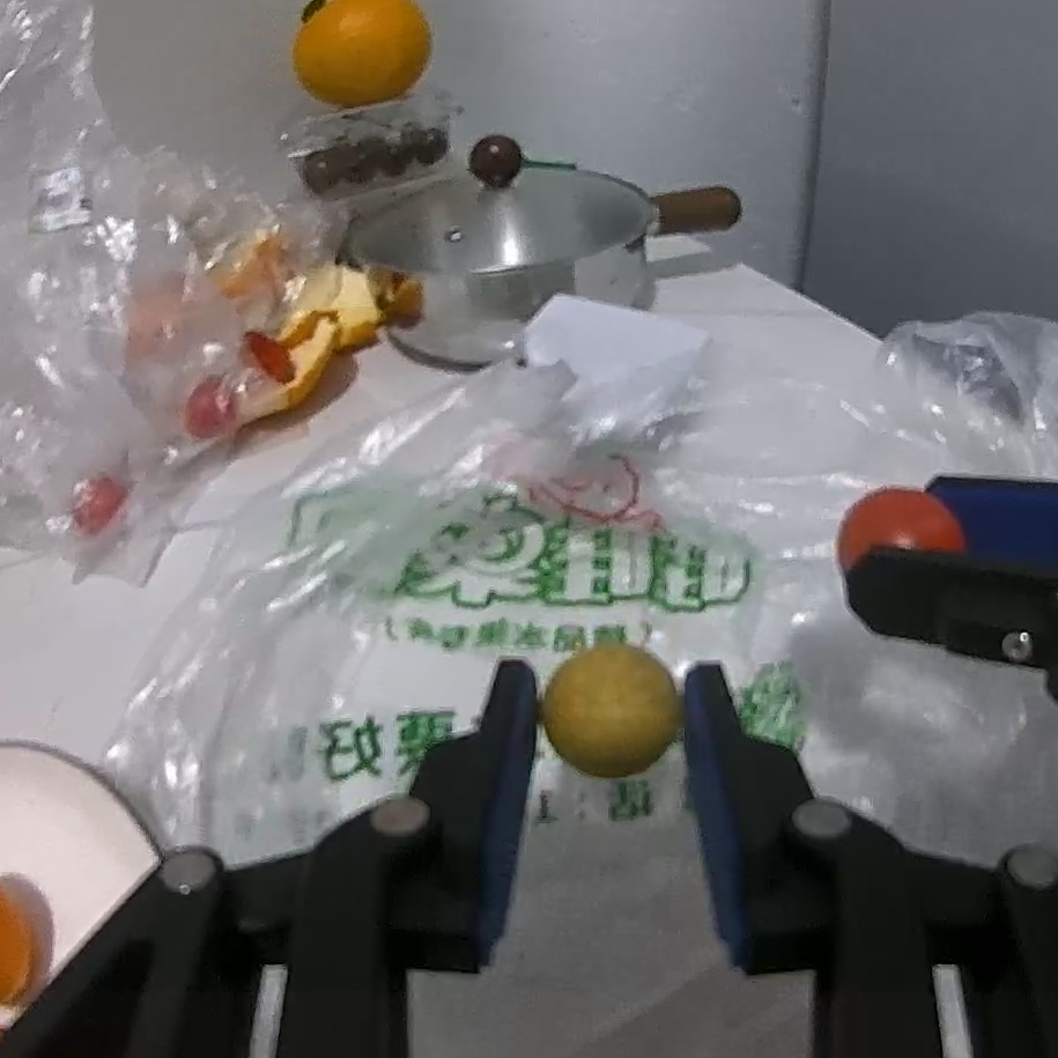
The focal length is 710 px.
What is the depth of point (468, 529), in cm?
26.0
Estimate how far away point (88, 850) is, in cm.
15.2
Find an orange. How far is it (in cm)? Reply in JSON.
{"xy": [362, 46], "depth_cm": 36.6}
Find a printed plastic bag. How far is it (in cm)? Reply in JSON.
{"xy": [495, 561], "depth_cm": 25.9}
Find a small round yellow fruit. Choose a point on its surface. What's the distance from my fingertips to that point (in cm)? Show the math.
Where the fingertips would meet: pixel (602, 693), depth ≈ 13.1 cm
Small round yellow fruit: pixel (613, 711), depth ≈ 11.7 cm
Forward = object depth − fingertip depth = 11.7 − 13.1 = -1.4 cm
Right of the fingertips ≈ 0.2 cm
Down from the fingertips ≈ 0.0 cm
Total distance = √(forward² + right² + down²) = √((-1.4)² + 0.2² + 0.0²) = 1.4 cm
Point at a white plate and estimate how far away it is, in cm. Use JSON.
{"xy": [21, 781], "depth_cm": 15.4}
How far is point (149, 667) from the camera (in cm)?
18.9
